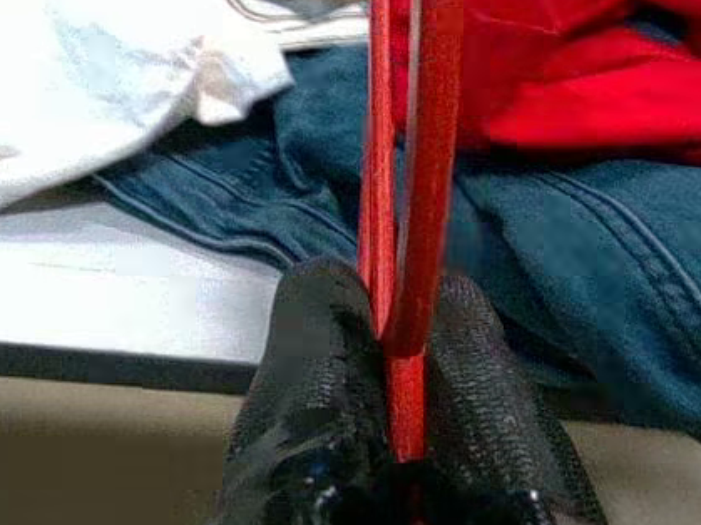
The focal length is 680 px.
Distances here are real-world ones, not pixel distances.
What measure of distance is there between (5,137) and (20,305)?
0.07 metres

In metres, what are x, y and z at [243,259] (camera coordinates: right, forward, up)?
(-0.041, 0.254, 0.001)

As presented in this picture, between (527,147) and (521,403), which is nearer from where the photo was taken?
(521,403)

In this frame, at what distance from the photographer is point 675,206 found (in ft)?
0.64

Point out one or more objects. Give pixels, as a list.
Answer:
- red hanger [414,99]

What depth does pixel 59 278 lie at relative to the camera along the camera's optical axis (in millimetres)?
234

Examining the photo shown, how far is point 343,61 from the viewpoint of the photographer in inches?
11.02

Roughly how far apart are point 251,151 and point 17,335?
0.13 metres

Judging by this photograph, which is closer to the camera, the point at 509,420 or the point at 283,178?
the point at 509,420

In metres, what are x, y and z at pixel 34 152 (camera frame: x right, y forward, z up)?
(-0.121, 0.250, 0.042)

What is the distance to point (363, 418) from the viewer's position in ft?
0.19

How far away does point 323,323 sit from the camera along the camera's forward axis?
0.07 m

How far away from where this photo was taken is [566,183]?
21.0cm

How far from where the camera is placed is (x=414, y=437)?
2.48 inches

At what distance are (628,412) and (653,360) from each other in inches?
0.80

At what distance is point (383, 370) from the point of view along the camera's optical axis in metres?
0.07

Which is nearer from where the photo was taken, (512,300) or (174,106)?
(512,300)

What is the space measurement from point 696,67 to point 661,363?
0.378 ft
